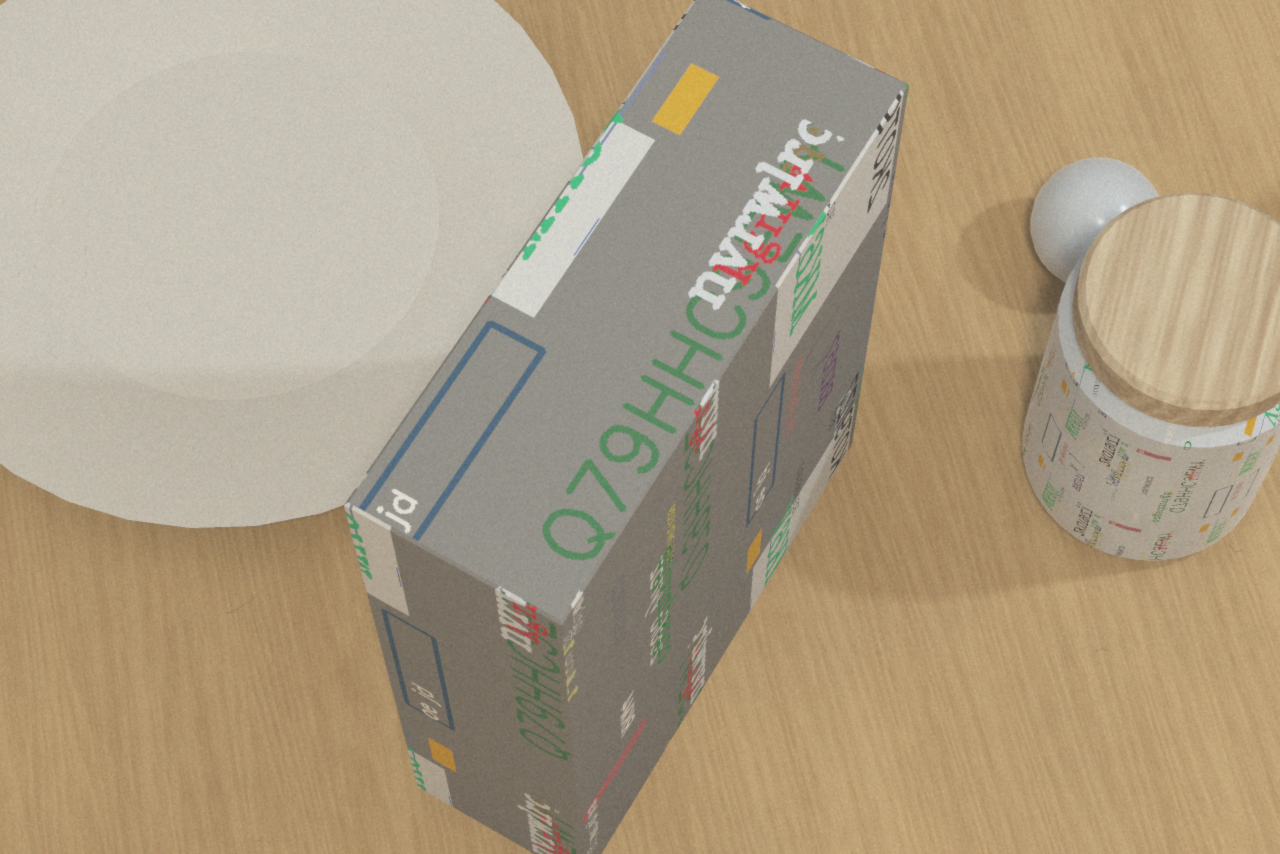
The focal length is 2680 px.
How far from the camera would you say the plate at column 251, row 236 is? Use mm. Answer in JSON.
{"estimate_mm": 885}
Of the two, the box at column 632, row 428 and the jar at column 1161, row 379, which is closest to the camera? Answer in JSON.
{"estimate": "box"}
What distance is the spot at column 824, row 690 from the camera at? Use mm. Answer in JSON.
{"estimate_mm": 821}
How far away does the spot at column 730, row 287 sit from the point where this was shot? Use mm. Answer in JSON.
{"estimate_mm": 639}
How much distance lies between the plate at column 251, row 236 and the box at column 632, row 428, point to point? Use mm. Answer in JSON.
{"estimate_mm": 298}
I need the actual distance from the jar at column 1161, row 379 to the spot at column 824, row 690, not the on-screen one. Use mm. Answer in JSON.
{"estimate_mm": 150}
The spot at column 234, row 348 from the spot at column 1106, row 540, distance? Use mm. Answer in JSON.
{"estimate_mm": 285}
